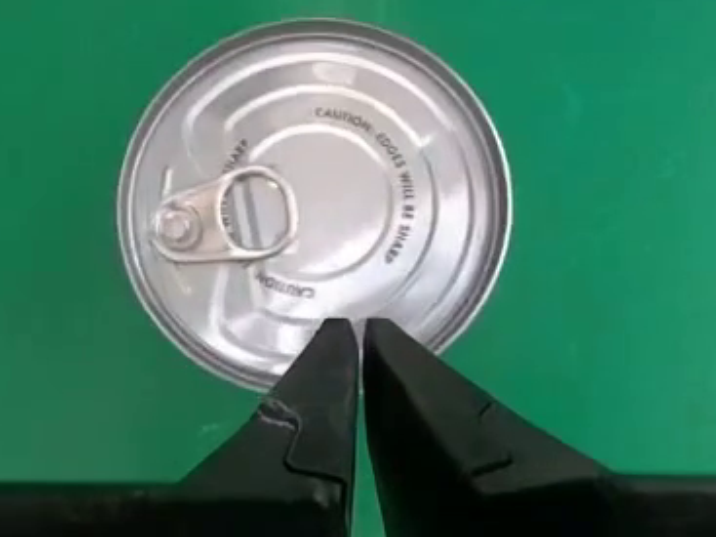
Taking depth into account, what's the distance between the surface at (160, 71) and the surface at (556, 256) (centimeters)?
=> Roughly 12.3 cm.
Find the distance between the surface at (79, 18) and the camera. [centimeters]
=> 18.2 cm, roughly.
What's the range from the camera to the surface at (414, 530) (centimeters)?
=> It's roughly 7.7 cm from the lens.
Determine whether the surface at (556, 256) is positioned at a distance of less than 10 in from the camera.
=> Yes.
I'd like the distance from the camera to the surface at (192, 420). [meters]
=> About 0.162 m from the camera.
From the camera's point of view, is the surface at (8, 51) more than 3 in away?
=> Yes.
